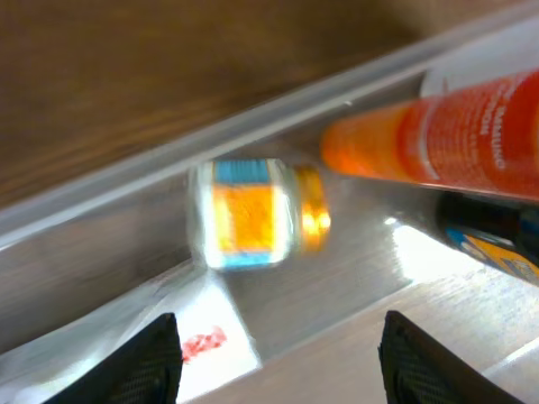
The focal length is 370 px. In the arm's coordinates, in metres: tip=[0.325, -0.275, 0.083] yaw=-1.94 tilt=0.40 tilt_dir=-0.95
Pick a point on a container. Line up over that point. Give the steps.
Container: pixel (258, 220)
Going straight down, the gripper lands at: (254, 275)
Offset right in the image ≈ 0.001 m
Offset up in the image ≈ 0.022 m
Image right, in the arm's axes = (cos(yaw), sin(yaw)) = (cos(-1.94), sin(-1.94)) = (-0.361, -0.933)
Image up, in the arm's axes = (-sin(yaw), cos(yaw)) = (0.933, -0.361)
Move = offset right · image right + offset up · image up = 0.001 · (-0.361, -0.933) + 0.022 · (0.933, -0.361) = (0.020, -0.009) m
Target = tip + move = (0.325, -0.275) + (0.020, -0.009) = (0.345, -0.284) m
Length of the move = √(0.020² + (-0.009)²) = 0.022 m
Already lined up (within 0.02 m)? 0.022 ≥ 0.02, so no
